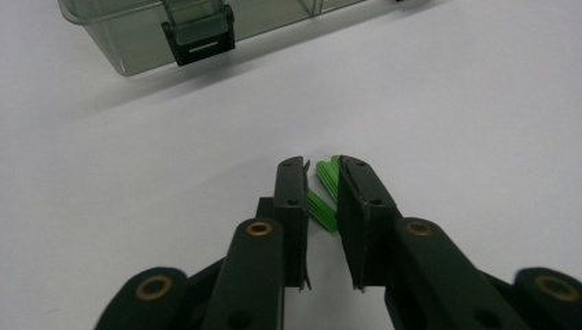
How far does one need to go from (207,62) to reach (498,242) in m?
0.144

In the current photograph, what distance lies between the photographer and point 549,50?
0.155 meters

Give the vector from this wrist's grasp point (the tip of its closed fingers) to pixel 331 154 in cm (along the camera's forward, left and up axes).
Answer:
(1.2, -0.7, 1.1)

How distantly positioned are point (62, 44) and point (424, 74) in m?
0.171

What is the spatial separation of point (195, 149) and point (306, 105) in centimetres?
5.1

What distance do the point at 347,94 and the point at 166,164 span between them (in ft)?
0.275

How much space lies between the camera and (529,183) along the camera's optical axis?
125mm

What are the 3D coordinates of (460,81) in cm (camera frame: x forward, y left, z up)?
(14.3, -8.3, 4.0)

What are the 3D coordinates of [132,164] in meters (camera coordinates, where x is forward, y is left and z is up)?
(0.116, 0.062, 0.000)

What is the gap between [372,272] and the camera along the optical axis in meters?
0.072

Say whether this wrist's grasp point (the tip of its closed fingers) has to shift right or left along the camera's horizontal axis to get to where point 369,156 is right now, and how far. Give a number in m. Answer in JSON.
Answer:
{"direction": "right", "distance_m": 0.023}

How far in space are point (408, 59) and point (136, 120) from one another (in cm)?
12.9

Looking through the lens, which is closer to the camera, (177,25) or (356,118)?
(177,25)

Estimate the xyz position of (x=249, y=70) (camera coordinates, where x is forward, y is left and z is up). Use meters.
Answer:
(0.137, 0.019, 0.043)

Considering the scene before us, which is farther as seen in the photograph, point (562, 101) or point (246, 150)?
point (562, 101)

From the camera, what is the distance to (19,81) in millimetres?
127

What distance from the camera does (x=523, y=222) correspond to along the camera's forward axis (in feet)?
0.387

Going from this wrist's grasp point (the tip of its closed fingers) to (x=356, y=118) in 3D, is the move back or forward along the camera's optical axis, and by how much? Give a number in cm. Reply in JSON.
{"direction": "forward", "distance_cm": 1.9}

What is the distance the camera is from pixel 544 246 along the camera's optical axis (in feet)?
0.376

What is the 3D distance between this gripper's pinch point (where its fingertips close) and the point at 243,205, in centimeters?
3.0

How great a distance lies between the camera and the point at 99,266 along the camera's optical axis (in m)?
0.101

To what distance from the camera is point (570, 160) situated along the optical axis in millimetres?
130

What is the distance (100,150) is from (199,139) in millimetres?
39

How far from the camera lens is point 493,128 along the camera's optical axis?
0.134 m
